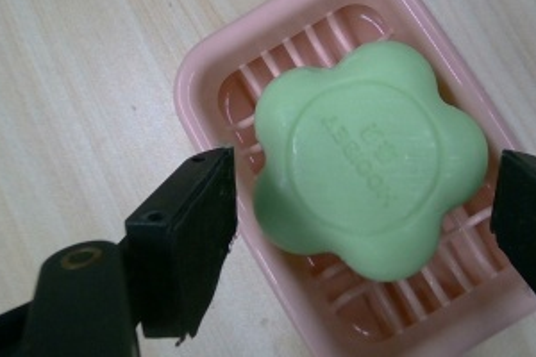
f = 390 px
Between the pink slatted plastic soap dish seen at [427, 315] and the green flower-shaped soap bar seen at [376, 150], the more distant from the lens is the pink slatted plastic soap dish.
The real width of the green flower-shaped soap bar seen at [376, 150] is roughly 5.5cm.
